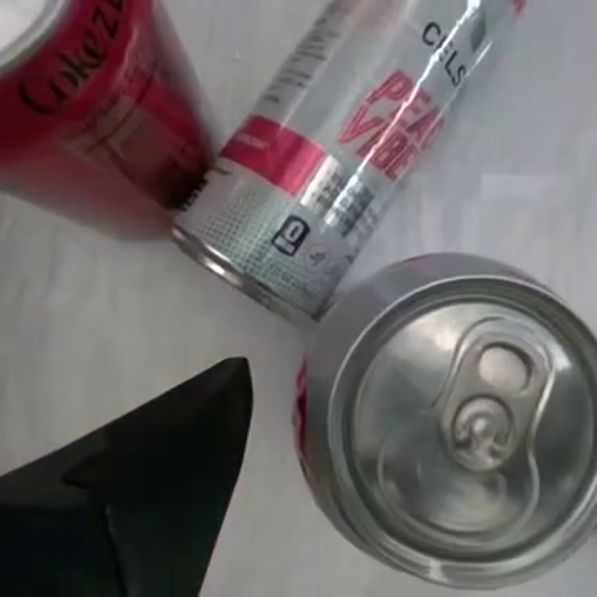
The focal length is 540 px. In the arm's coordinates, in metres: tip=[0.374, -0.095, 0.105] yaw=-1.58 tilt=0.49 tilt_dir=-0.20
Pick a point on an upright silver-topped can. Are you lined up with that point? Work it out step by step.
Upright silver-topped can: pixel (460, 420)
Where the gripper would land: (426, 388)
Offset right in the picture ≈ 0.002 m
Offset up in the picture ≈ -0.005 m
Picture right, in the arm's axes = (cos(yaw), sin(yaw)) = (cos(-1.58), sin(-1.58)) = (-0.009, -1.000)
Picture up, in the arm's axes = (-sin(yaw), cos(yaw)) = (1.000, -0.009)
Move = offset right × picture right + offset up × picture up = 0.002 × (-0.009, -1.000) + (-0.005) × (1.000, -0.009) = (-0.005, -0.002) m
Goal = tip + move = (0.374, -0.095) + (-0.005, -0.002) = (0.369, -0.097) m
Length of the move = √((-0.005)² + (-0.002)²) = 0.005 m
Lined up (within 0.02 m)? 0.005 < 0.02, so yes
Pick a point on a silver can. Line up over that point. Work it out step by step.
Silver can: pixel (342, 150)
Where the gripper would land: (426, 388)
Offset right in the picture ≈ -0.016 m
Offset up in the picture ≈ 0.068 m
Picture right, in the arm's axes = (cos(yaw), sin(yaw)) = (cos(-1.58), sin(-1.58)) = (-0.009, -1.000)
Picture up, in the arm's axes = (-sin(yaw), cos(yaw)) = (1.000, -0.009)
Move = offset right × picture right + offset up × picture up = -0.016 × (-0.009, -1.000) + 0.068 × (1.000, -0.009) = (0.068, 0.015) m
Goal = tip + move = (0.374, -0.095) + (0.068, 0.015) = (0.442, -0.080) m
Length of the move = √(0.068² + 0.015²) = 0.070 m
Lined up before the move (within 0.02 m)? 0.070 ≥ 0.02, so no
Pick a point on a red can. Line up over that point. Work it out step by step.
Red can: pixel (29, 100)
Where the gripper would land: (426, 388)
Offset right in the picture ≈ -0.074 m
Offset up in the picture ≈ 0.051 m
Picture right, in the arm's axes = (cos(yaw), sin(yaw)) = (cos(-1.58), sin(-1.58)) = (-0.009, -1.000)
Picture up, in the arm's axes = (-sin(yaw), cos(yaw)) = (1.000, -0.009)
Move = offset right × picture right + offset up × picture up = -0.074 × (-0.009, -1.000) + 0.051 × (1.000, -0.009) = (0.052, 0.074) m
Goal = tip + move = (0.374, -0.095) + (0.052, 0.074) = (0.426, -0.021) m
Length of the move = √(0.052² + 0.074²) = 0.090 m
Lined up before the move (within 0.02 m)? 0.090 ≥ 0.02, so no
